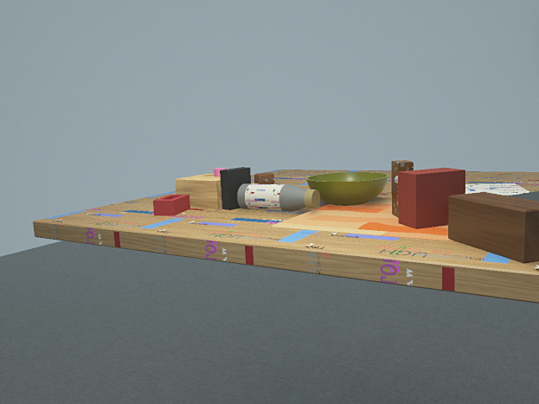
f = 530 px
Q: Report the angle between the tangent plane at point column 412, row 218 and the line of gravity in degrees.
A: 0°
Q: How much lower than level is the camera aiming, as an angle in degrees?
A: 9°
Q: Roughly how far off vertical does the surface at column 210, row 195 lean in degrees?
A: 0°
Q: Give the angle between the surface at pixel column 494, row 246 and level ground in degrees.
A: 90°
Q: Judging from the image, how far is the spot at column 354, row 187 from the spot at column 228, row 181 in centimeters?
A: 20.9 centimeters
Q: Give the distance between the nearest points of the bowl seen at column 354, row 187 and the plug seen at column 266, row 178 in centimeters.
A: 24.7 centimeters
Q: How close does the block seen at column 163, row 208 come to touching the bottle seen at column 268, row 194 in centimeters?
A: 9.7 centimeters
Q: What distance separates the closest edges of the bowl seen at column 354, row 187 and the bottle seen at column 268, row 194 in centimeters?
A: 2.0 centimeters
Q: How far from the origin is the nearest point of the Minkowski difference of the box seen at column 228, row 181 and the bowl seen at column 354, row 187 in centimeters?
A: 9.7 centimeters
